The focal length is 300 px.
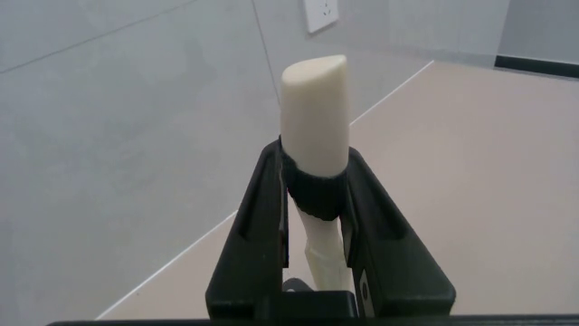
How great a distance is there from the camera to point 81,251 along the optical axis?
0.478m

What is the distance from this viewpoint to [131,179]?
0.485 m

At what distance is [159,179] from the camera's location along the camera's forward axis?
518 millimetres

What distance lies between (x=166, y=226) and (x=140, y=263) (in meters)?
0.082

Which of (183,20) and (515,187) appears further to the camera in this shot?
(515,187)

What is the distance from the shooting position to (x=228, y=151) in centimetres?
59.3

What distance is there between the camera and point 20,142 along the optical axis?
37.1 cm

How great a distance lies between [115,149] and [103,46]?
14.7 cm

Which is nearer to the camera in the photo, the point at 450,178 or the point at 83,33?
the point at 83,33

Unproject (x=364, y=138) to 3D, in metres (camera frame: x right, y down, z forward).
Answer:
(0.188, -0.078, 0.734)

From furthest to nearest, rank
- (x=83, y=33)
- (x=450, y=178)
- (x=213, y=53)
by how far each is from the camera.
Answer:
(x=450, y=178) > (x=213, y=53) > (x=83, y=33)

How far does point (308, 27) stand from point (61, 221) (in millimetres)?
550

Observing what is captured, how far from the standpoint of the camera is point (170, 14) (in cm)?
42.4

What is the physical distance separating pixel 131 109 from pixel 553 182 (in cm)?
77.4

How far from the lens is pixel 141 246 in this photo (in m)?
0.548

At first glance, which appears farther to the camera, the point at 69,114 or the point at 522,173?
the point at 522,173

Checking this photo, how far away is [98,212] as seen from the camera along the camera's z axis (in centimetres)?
46.9

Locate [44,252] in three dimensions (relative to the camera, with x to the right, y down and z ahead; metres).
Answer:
(-0.365, 0.124, 0.442)

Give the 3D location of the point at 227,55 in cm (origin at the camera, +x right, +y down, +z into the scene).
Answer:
(-10.4, -19.5, 50.7)

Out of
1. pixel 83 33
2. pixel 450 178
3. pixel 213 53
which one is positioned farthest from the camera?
pixel 450 178

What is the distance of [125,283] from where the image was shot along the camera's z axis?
0.555 m

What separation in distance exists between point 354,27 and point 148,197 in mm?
570

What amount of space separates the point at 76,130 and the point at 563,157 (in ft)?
2.961
